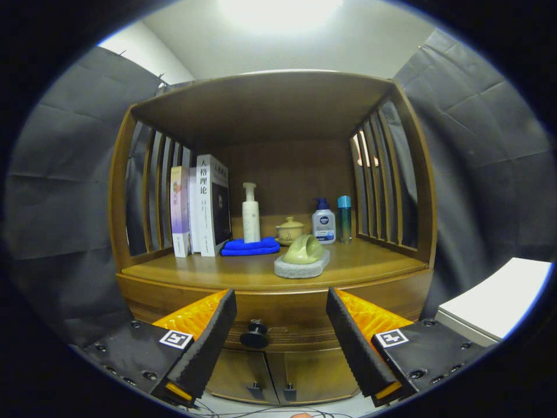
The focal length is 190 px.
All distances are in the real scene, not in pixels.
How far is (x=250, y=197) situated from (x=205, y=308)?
0.409 m

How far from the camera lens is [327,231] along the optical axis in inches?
19.02

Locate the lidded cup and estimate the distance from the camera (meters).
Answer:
[289,230], 0.485 meters

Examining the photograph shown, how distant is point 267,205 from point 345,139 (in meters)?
0.364

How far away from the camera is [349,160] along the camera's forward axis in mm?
580

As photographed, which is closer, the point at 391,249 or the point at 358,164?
the point at 391,249

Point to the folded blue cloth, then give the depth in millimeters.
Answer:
(250,247), 420 millimeters

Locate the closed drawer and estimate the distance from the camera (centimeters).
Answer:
(291, 317), 22.0 centimeters

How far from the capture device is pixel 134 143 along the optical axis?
30.95 inches

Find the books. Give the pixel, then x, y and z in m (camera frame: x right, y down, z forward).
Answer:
(200,209), at (-0.175, -0.001, 0.406)

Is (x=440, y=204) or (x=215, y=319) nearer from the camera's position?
(x=215, y=319)

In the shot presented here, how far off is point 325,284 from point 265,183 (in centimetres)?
42.8

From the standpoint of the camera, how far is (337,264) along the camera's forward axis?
301 millimetres

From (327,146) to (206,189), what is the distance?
1.359 ft

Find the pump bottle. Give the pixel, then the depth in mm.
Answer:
(250, 214), 482 mm

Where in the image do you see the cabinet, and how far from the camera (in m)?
[279, 278], 0.261 m

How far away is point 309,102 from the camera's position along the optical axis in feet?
1.155

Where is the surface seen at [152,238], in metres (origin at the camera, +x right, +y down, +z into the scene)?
(-0.293, 0.074, 0.371)

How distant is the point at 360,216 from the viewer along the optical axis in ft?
1.764

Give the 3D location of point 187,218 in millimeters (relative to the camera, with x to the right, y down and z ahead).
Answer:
(-215, 25, 416)

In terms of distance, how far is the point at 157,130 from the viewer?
1.229ft

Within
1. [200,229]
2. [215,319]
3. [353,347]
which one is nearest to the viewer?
[353,347]

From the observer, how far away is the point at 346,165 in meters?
0.581
